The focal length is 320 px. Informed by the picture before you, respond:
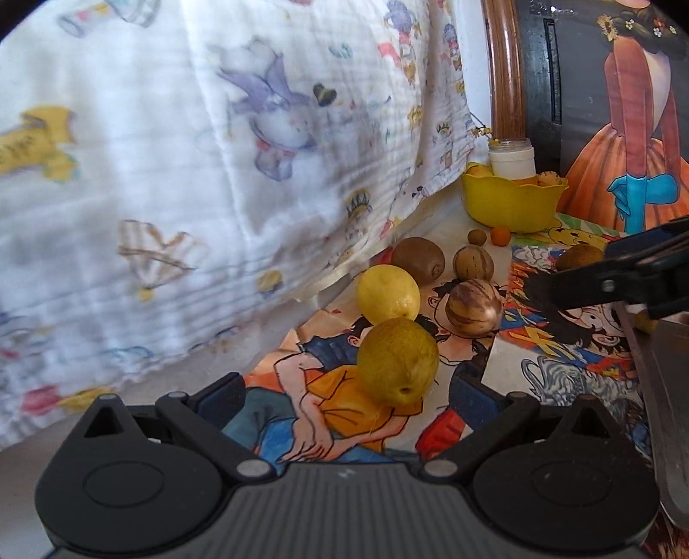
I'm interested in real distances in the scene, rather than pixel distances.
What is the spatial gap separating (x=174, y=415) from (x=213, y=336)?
84mm

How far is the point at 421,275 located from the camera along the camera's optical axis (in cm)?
33.8

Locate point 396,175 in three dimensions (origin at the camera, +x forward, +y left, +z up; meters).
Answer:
(0.256, -0.042, 0.105)

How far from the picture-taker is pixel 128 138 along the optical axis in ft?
0.287

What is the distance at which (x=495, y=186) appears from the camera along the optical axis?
0.441 metres

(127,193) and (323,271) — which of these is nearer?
(127,193)

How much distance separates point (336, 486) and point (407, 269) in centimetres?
30.3

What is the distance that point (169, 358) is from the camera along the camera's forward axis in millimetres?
139

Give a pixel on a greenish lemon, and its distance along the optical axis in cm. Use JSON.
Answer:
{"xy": [397, 360], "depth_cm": 18.3}

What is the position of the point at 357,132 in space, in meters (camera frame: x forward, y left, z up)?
(0.180, -0.006, 0.104)

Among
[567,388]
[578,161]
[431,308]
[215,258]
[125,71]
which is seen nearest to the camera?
[125,71]

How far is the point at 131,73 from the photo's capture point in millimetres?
77

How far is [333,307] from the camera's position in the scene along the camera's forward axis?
0.305 m

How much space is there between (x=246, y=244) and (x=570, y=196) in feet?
3.045

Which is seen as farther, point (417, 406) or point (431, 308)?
point (431, 308)

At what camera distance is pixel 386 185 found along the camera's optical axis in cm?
24.5

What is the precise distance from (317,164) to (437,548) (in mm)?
169

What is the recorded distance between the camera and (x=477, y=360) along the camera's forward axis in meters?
0.243
